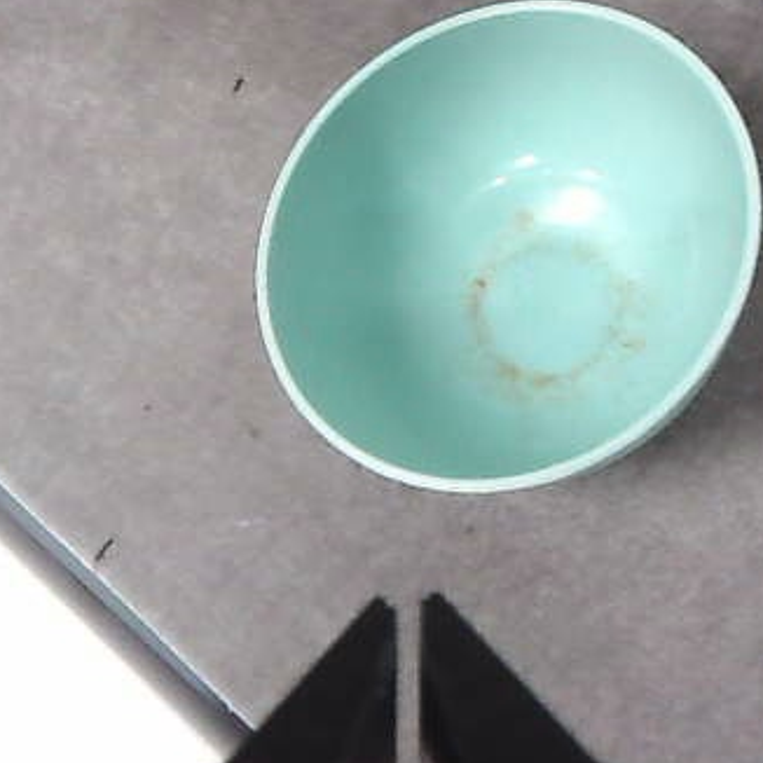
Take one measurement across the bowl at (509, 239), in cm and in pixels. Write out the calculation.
True size ≈ 11.7 cm
Opposite edges: (258, 246), (759, 246)
Size in the image = 759 − 258 = 501 px
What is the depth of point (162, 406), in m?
0.33
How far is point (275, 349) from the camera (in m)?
0.25
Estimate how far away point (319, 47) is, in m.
0.34
